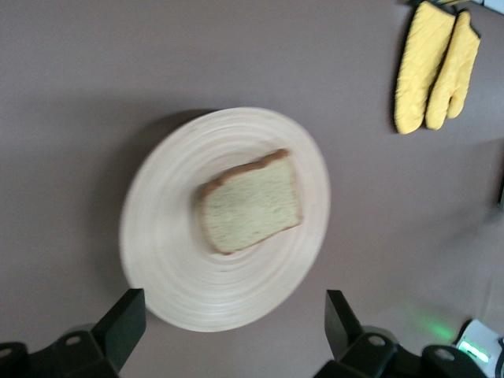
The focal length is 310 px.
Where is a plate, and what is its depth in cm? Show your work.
Position in the image: (200, 289)
Edges: (172, 323), (277, 112)
Size in the image = sqrt((277 - 172)^2 + (323 - 112)^2) = 236 px
Physical size ≈ 30.2 cm
Distance from the camera = focal length * physical size / size in the image = 310 * 30.2 / 236 = 39.7 cm
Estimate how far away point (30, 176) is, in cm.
29.6
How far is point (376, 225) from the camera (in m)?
0.631
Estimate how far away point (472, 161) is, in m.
0.807
